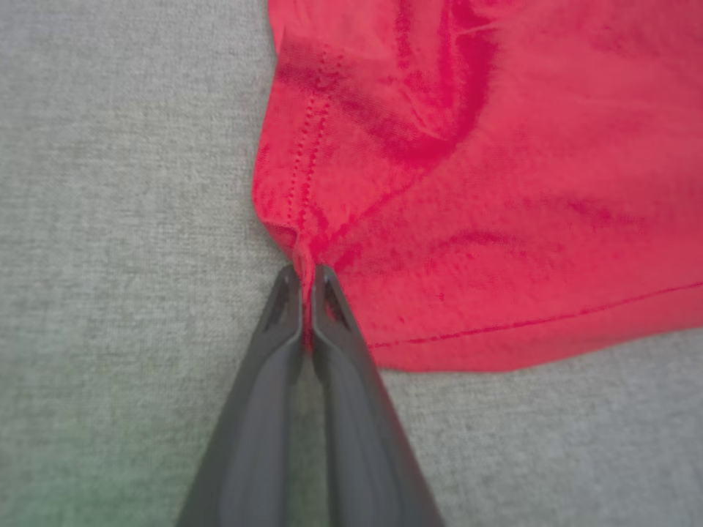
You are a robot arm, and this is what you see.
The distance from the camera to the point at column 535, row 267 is 4.4 inches.
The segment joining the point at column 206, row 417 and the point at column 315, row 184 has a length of 2.7 inches.
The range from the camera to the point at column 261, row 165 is 4.1 inches.
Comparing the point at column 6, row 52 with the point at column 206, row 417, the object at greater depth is the point at column 6, row 52.
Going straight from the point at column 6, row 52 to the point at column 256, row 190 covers 4.0 inches.
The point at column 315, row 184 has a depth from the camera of 4.2 inches.
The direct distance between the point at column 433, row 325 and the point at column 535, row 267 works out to 1.5 inches.
